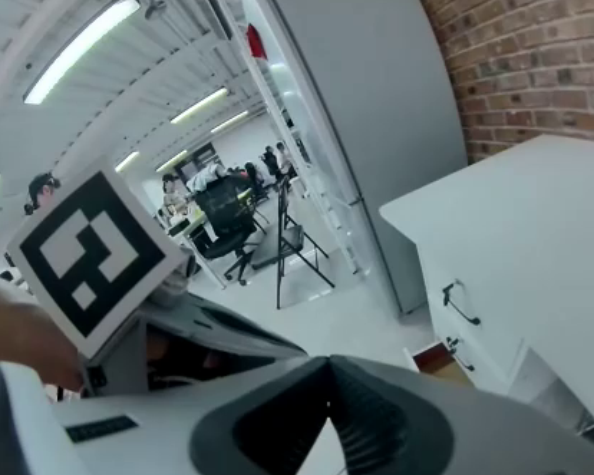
* **the surface at <317, 102> distance to camera:** 0.6 m.
* **dist the surface at <525, 213> to the surface at <172, 152>:** 5.1 m.
* **more distant: the surface at <254, 106> or the surface at <517, 317>:** The surface at <254, 106>.
* **the surface at <164, 115> z-depth:** 3.8 m.
* **measured depth of the surface at <525, 213>:** 0.2 m.
